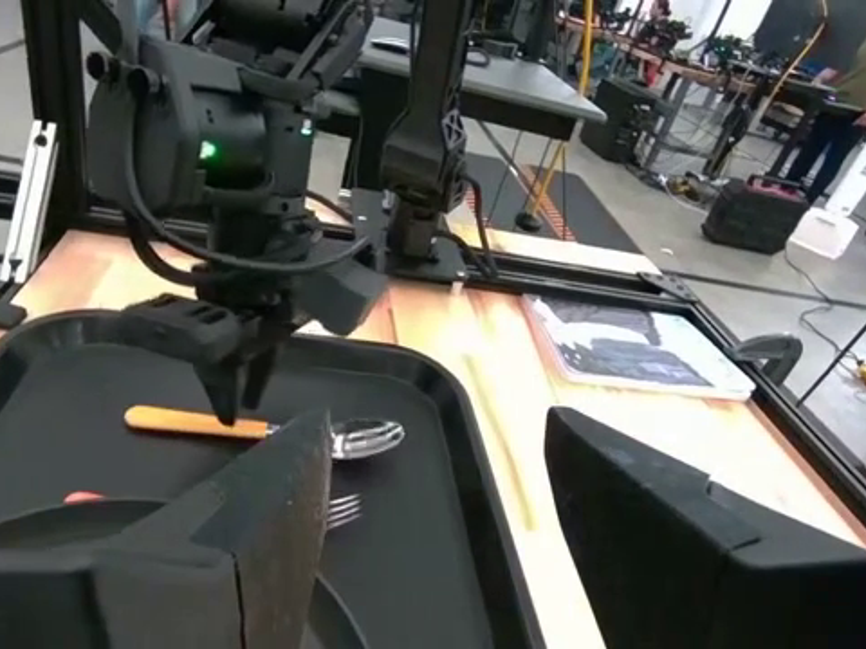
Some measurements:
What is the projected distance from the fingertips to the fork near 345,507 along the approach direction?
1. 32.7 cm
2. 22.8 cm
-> 2
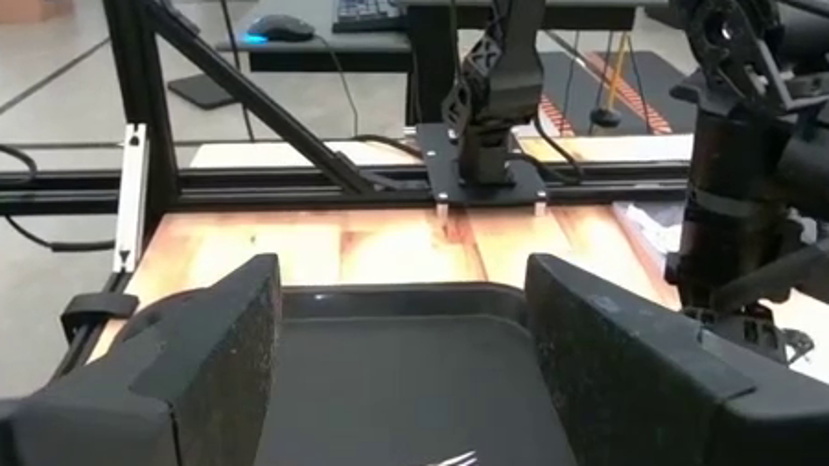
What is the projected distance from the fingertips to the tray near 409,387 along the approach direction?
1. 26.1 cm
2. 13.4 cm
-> 1
